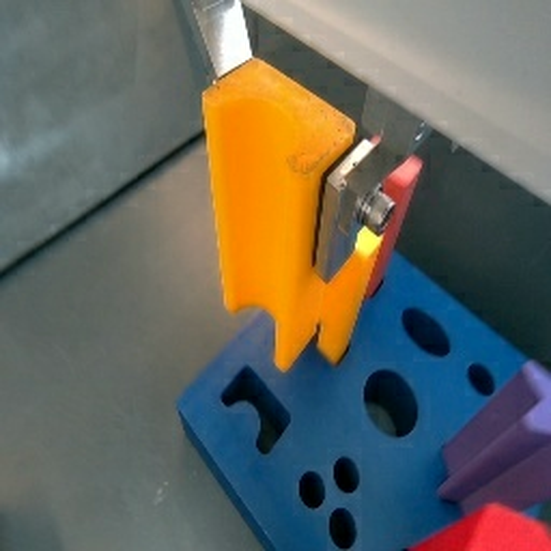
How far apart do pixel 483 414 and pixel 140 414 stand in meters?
0.269

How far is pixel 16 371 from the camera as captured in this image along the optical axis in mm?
318

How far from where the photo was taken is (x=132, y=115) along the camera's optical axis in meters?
0.448

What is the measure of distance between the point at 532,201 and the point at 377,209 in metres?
0.282

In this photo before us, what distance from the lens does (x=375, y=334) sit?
0.968 feet

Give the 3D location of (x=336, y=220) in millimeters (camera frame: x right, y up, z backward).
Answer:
(23, 14, -116)

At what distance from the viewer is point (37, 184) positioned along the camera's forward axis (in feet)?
1.264

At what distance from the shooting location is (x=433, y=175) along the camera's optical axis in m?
0.351

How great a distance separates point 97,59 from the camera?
430 millimetres

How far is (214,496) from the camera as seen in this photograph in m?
0.274

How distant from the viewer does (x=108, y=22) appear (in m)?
0.439

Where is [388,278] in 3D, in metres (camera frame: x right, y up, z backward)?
(0.116, -0.002, -0.327)

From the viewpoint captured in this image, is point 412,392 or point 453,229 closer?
point 412,392

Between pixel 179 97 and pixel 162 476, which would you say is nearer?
pixel 162 476

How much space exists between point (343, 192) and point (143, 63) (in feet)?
1.476

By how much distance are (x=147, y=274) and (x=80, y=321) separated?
0.076 meters

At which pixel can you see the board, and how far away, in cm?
(237, 463), 23.9 cm

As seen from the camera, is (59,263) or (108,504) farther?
(59,263)
